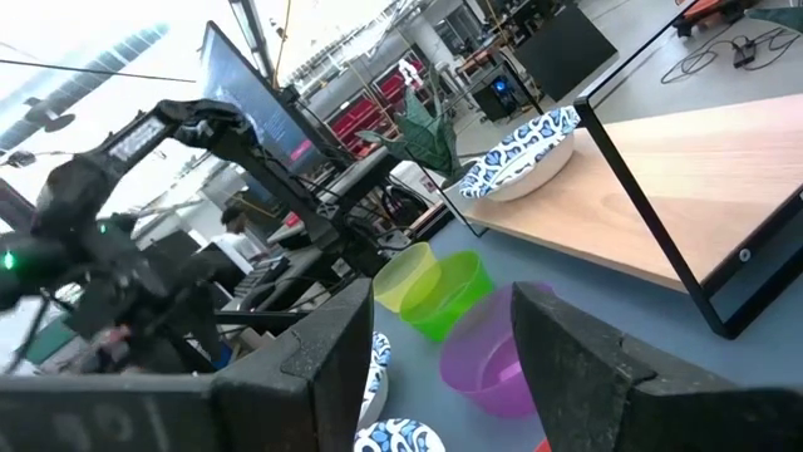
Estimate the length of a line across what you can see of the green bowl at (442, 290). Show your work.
Physical size ≈ 10.9 cm
Edges: (413, 325), (479, 259)
Size in pixels = √((479 - 413)² + (325 - 259)²) = 93 px
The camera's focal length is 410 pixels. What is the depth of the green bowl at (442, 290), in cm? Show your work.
Distance = focal length · physical size / size in pixels = 410 · 10.9 / 93 = 48.1 cm
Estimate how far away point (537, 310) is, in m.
0.09
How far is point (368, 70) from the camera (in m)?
3.79
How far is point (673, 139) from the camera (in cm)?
37.4
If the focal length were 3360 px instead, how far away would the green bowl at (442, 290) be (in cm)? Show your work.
Distance = focal length · physical size / size in pixels = 3360 · 10.9 / 93 = 393.8 cm
